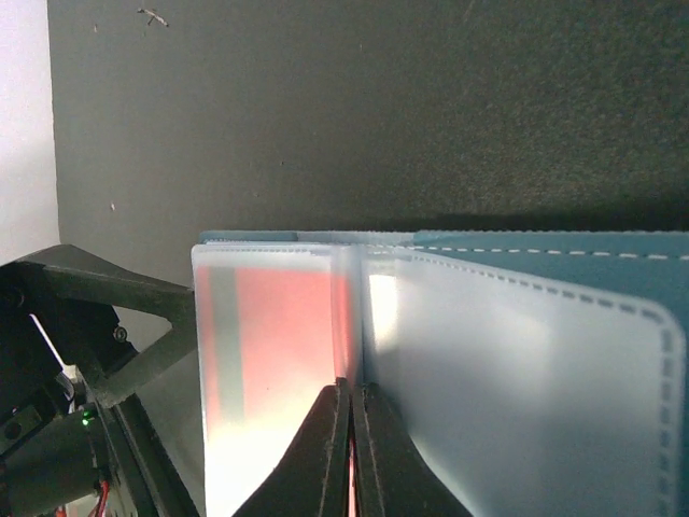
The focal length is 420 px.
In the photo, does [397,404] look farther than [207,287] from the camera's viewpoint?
No

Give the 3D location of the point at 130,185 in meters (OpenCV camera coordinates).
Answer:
(-0.119, -0.042, 0.238)

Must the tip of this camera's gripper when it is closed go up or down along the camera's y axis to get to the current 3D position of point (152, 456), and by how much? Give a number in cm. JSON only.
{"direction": "down", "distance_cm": 8.9}

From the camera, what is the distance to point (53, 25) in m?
0.388

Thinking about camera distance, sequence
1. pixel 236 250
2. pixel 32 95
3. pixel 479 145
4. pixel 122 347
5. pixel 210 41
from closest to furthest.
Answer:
pixel 479 145 < pixel 236 250 < pixel 210 41 < pixel 122 347 < pixel 32 95

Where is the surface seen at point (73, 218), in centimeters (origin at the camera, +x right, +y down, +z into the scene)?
(-25.2, -4.0, 39.5)

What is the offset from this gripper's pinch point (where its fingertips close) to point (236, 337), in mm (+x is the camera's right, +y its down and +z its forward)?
(-30, -13, 14)

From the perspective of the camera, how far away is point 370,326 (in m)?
0.086

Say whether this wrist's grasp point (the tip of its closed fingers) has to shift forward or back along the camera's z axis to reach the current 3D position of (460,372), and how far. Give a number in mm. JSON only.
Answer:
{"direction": "back", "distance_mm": 24}

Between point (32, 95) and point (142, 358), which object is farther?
point (32, 95)

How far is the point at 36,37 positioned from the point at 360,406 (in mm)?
542

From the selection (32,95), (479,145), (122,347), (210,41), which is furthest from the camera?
(32,95)

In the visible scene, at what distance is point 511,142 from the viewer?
68 millimetres

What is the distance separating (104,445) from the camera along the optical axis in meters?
0.307

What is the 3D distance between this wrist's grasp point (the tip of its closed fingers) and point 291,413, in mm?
16

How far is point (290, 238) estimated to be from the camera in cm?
11.8

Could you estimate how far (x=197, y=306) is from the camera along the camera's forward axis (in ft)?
0.391

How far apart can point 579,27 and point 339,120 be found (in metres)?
0.053

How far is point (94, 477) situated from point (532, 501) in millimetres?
342

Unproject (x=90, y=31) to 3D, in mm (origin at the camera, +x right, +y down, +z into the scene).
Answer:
(-167, -153, 279)

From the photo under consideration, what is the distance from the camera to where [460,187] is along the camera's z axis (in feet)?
0.249

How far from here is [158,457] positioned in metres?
0.255

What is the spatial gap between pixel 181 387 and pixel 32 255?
0.087 metres

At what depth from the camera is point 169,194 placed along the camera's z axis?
7.47 inches

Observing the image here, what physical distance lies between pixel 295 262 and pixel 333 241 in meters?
0.013

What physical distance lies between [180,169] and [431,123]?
13.1cm

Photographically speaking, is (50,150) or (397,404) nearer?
(397,404)
